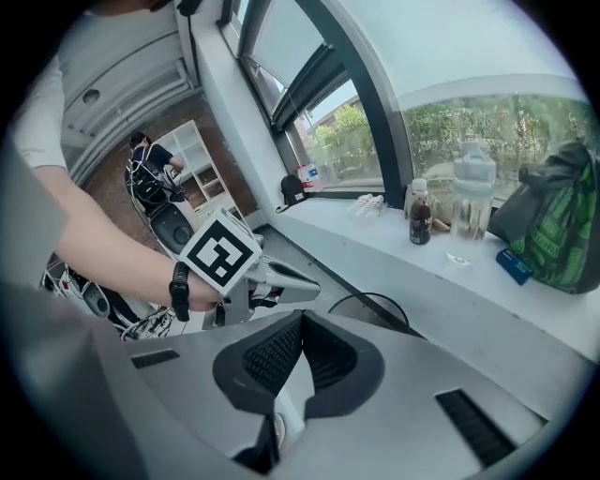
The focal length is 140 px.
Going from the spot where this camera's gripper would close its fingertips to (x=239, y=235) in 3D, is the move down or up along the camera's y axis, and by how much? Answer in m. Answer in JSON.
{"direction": "up", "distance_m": 0.056}

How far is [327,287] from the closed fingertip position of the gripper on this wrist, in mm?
774

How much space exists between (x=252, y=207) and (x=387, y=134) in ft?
7.045

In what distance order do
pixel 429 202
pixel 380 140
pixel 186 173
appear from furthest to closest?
pixel 186 173
pixel 380 140
pixel 429 202

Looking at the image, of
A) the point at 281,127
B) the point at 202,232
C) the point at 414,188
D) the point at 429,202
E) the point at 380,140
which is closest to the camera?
the point at 202,232

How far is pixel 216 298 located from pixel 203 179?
7.347 feet

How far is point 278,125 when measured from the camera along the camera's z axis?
923 mm

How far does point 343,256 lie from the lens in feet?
1.890

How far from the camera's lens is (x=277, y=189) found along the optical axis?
119.7 cm

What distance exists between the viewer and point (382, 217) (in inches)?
19.22

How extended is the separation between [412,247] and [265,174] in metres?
1.150

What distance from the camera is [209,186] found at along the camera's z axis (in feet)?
5.462

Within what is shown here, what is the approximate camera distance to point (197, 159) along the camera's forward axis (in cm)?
147.6

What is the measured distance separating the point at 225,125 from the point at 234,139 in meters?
0.307

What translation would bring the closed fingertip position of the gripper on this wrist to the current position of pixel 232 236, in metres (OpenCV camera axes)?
(-0.061, -0.055, 0.020)

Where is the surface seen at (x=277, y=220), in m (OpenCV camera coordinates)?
(-0.254, -0.180, 1.391)

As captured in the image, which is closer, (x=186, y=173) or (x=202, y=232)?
(x=202, y=232)

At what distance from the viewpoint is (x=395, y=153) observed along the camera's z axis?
0.378 m

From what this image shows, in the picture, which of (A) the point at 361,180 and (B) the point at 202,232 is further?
(A) the point at 361,180

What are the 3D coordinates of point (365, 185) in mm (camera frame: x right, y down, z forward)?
(351, -304, 736)

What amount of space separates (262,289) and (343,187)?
881mm

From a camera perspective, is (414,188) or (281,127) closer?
(414,188)

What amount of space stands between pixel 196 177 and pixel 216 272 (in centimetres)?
216.4

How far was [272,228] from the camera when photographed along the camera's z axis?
2.140m

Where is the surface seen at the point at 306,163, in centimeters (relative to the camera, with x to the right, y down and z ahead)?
(2.1, -58.3, 101.8)

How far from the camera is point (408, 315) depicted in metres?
0.365

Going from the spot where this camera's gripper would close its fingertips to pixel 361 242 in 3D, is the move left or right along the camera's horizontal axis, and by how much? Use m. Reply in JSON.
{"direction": "right", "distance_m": 0.190}
